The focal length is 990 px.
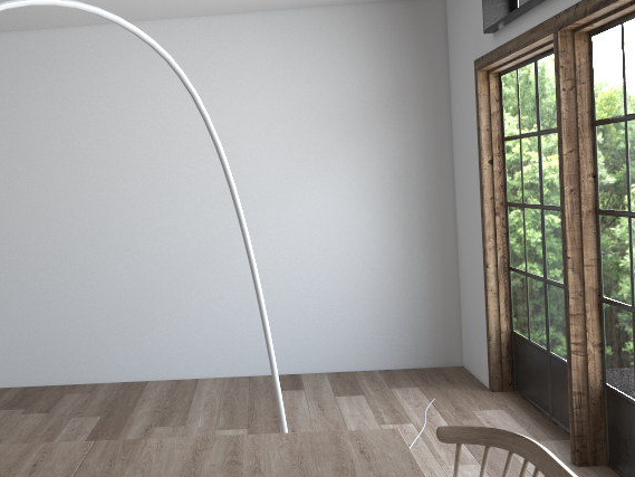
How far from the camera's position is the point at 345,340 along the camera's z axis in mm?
7855

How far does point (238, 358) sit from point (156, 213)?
4.31 feet

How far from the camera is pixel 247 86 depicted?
303 inches

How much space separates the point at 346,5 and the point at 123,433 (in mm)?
3708

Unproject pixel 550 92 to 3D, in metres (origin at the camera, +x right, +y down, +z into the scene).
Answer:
(1.28, -0.82, 5.77)

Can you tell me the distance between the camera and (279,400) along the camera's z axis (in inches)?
123

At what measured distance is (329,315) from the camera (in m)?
7.84

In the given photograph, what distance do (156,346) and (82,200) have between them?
131 cm

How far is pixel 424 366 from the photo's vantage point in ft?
25.9

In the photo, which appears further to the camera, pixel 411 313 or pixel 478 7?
pixel 411 313

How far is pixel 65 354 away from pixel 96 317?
0.40m

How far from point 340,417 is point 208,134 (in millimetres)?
2560

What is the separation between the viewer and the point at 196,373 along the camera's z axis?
7.80m

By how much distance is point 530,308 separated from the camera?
6455 millimetres

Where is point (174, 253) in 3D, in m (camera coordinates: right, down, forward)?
(-1.12, 0.11, 7.73)

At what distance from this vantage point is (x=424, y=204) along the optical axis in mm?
7833

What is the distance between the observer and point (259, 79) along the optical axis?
7700mm

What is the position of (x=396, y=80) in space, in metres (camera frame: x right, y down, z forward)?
(0.59, -1.21, 7.77)

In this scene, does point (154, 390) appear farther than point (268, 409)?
Yes

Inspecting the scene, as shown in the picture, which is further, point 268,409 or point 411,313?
point 411,313

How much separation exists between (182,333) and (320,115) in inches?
79.6
